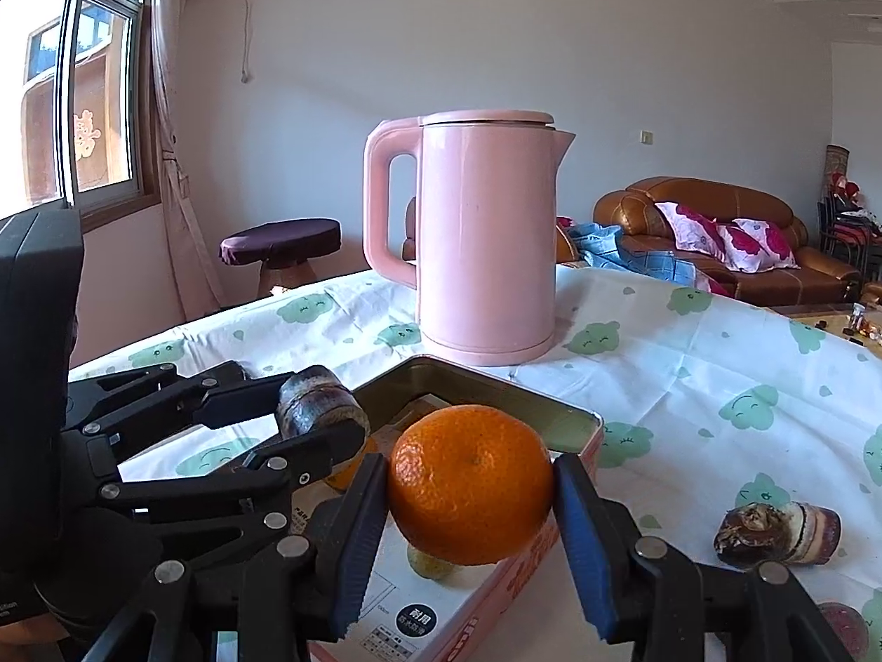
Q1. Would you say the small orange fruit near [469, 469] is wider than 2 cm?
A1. Yes

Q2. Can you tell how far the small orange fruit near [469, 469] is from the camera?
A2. About 10.7 cm from the camera.

